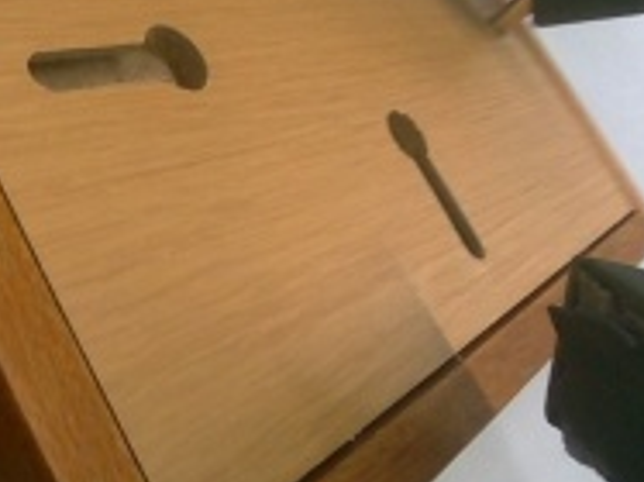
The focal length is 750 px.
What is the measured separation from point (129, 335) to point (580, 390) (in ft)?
0.176

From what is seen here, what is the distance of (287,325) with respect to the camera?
0.085m

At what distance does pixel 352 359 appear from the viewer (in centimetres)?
9.0

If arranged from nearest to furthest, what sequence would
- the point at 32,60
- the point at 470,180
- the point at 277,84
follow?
the point at 32,60
the point at 277,84
the point at 470,180

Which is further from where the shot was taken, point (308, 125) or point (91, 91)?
point (308, 125)

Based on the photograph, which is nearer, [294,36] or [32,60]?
[32,60]

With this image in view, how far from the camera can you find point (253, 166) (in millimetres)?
92

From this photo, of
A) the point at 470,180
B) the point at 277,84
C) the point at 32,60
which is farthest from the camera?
the point at 470,180

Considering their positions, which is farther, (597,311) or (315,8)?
(315,8)

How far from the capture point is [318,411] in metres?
0.082

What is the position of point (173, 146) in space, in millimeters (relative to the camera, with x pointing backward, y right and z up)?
(-84, -17, 11)

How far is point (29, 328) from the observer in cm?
6.0

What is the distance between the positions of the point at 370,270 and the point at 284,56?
0.032 m

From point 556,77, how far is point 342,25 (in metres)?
0.087

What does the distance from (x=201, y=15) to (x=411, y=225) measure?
41 mm

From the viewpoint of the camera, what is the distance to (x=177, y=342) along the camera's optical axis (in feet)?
0.237

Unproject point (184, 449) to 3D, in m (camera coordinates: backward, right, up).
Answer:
(-0.068, -0.013, -0.019)

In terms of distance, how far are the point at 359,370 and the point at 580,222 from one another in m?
0.089

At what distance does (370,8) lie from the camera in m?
0.138

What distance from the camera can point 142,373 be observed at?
0.223ft

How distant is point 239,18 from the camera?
0.103 meters

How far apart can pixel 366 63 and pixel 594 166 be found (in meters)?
0.081

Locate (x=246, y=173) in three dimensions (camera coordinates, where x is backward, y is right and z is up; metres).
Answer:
(-0.091, -0.009, 0.008)
